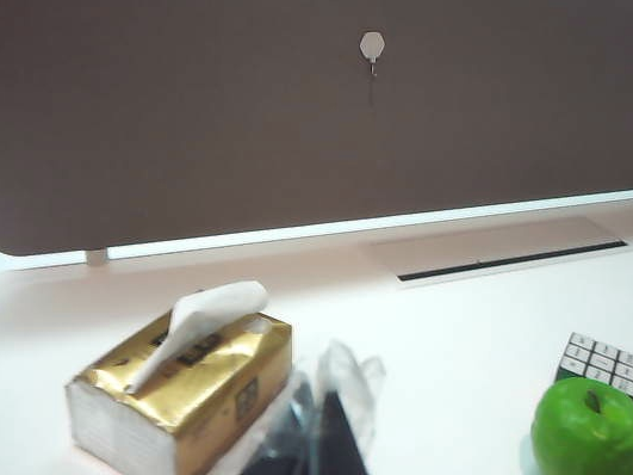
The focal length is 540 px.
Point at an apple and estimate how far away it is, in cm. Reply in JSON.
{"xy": [591, 430], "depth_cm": 35.3}
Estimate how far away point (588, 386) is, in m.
0.387
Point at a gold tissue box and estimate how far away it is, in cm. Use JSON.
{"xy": [173, 427], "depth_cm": 33.4}
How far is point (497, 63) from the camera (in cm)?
71.7
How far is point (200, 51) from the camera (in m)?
0.557
